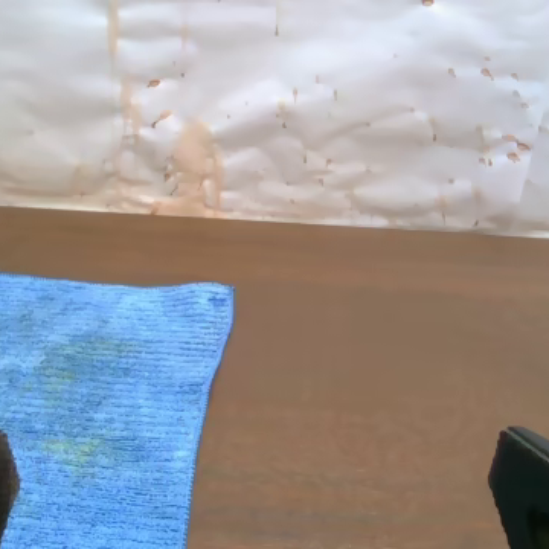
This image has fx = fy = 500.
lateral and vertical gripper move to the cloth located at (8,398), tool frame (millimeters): 173 left, 153 down
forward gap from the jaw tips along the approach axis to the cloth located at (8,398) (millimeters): 184
